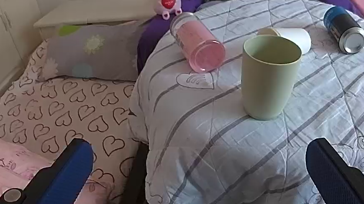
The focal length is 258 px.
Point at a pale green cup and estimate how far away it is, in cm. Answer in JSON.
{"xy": [271, 76], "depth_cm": 30.3}
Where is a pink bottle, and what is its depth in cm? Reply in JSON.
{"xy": [199, 47], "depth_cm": 43.4}
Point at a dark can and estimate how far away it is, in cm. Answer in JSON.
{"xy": [345, 35], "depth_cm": 44.5}
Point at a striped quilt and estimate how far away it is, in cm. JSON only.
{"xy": [287, 138], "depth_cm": 32.3}
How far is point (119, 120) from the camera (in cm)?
97.2
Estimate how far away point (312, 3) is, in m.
0.686
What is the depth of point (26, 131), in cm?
94.3
